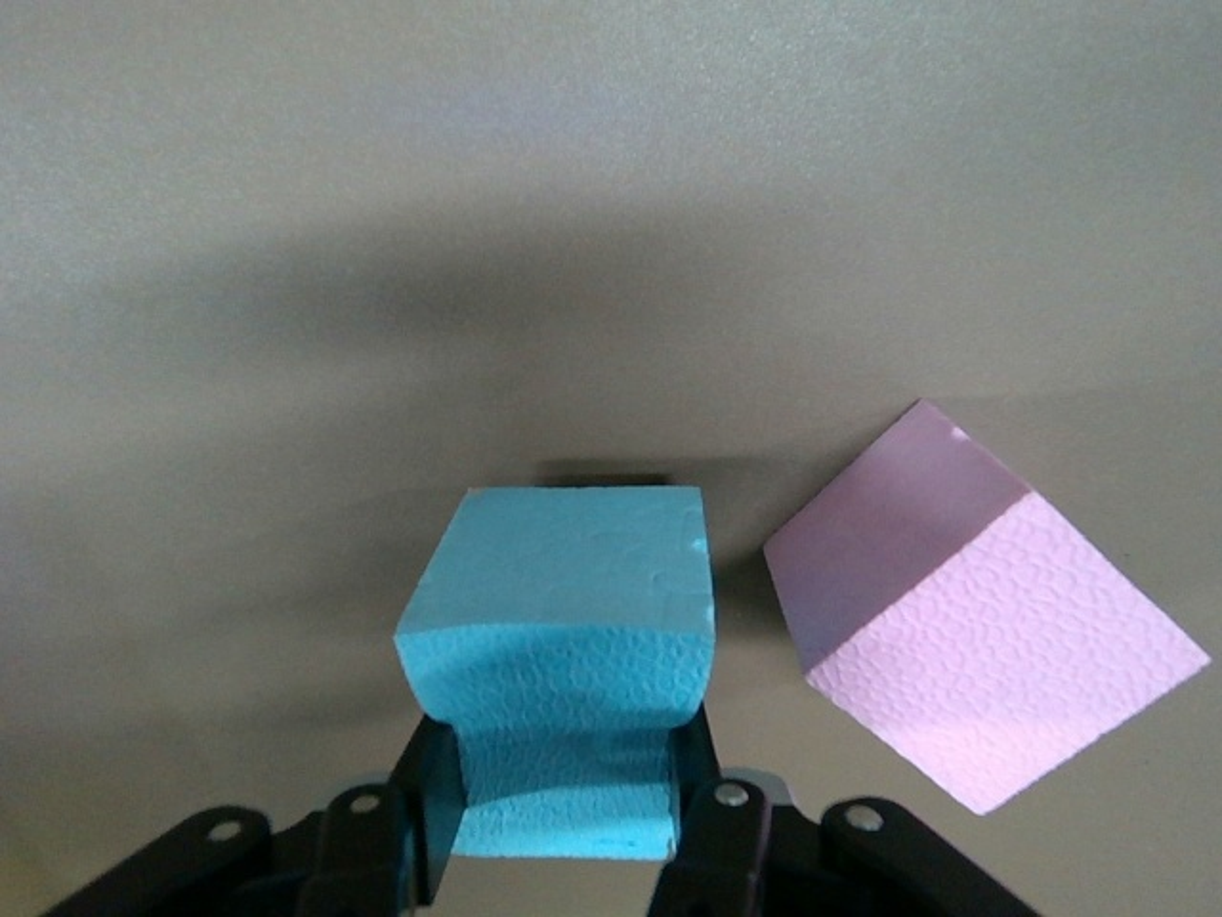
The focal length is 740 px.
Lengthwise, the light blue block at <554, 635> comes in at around 7.7 centimetres.
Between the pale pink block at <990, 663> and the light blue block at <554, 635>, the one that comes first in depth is the light blue block.
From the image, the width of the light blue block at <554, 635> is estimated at 5.4 centimetres.
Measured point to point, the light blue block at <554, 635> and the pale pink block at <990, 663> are 9.0 centimetres apart.
